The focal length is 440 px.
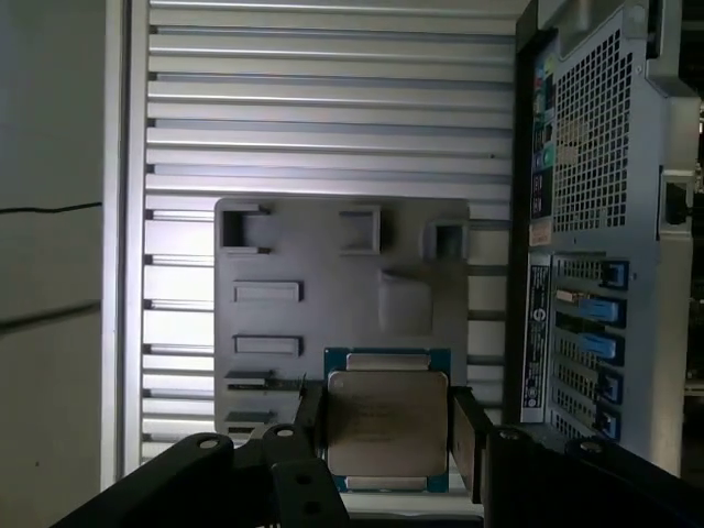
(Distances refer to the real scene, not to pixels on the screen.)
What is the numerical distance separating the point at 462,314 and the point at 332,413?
24.1 cm

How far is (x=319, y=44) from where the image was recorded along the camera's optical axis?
14.60 inches

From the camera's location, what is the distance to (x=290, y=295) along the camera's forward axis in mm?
362

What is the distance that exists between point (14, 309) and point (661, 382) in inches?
59.60

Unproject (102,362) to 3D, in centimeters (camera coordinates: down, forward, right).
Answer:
(8.2, 38.0, -22.1)

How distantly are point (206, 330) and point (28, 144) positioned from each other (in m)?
1.209

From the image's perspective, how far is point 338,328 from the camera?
374 mm

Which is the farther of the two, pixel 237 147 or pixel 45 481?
pixel 45 481

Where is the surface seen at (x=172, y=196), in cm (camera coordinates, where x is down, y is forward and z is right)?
(-6.4, 37.7, -15.8)

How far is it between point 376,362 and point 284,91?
292 mm

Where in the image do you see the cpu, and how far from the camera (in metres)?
(385, 422), 0.155 metres

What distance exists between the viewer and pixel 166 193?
378 millimetres

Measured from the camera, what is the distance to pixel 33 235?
1.219 meters

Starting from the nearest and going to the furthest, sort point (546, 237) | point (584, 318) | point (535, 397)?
1. point (584, 318)
2. point (546, 237)
3. point (535, 397)

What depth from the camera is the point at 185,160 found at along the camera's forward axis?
37.6 cm

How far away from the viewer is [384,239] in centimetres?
37.2

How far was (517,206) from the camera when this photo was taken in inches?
14.24

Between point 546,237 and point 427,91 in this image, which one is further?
point 427,91
